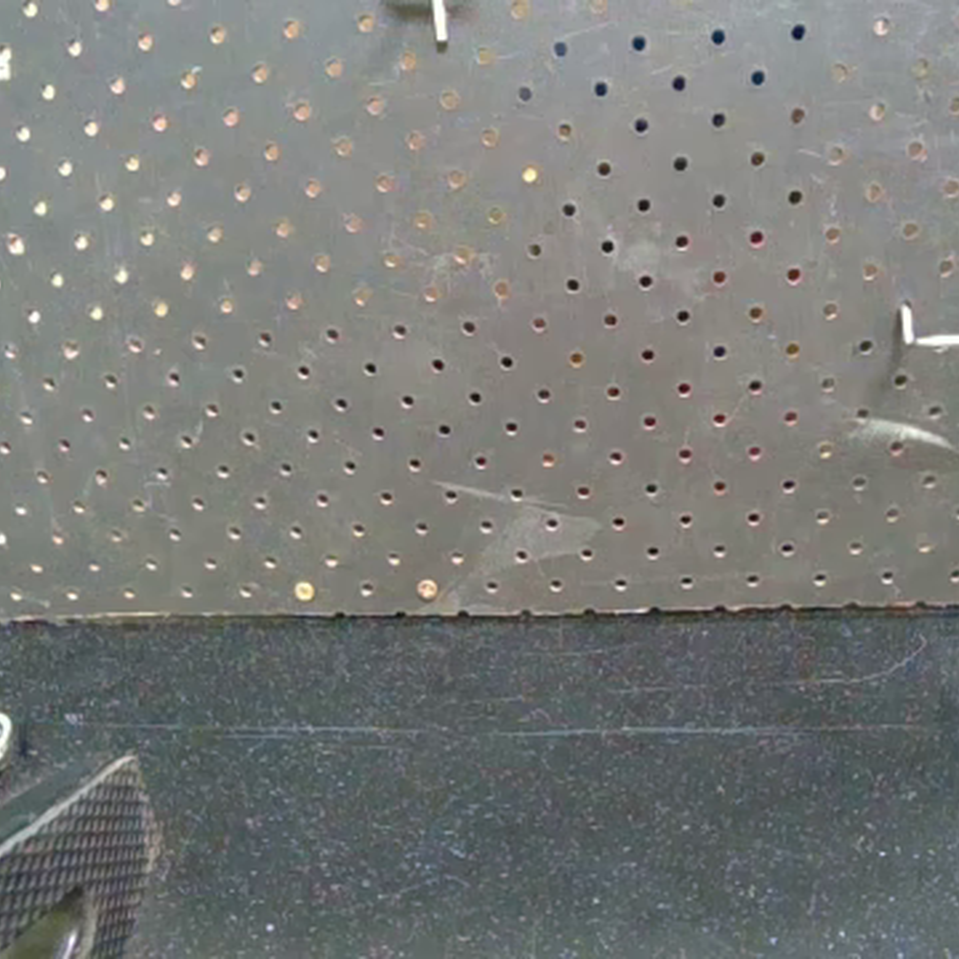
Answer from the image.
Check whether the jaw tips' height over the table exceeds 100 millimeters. yes
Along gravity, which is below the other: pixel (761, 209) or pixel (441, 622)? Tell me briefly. Of pixel (761, 209) and pixel (441, 622), pixel (441, 622) is lower.
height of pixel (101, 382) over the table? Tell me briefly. Measured up from the table, pixel (101, 382) is at 104 millimeters.
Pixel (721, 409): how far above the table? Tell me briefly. Relative to the table, the height of pixel (721, 409) is 84 millimeters.
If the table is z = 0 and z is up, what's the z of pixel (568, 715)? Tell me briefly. Relative to the table, the height of pixel (568, 715) is 0 millimeters.
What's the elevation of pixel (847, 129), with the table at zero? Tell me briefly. Measured up from the table, pixel (847, 129) is at 177 millimeters.
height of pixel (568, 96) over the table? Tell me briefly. Relative to the table, the height of pixel (568, 96) is 192 millimeters.
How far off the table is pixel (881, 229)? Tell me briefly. Relative to the table, the height of pixel (881, 229) is 145 millimeters.
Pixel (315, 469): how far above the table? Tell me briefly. Relative to the table, the height of pixel (315, 469) is 66 millimeters.
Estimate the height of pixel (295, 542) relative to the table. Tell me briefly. Pixel (295, 542) is 36 millimeters above the table.
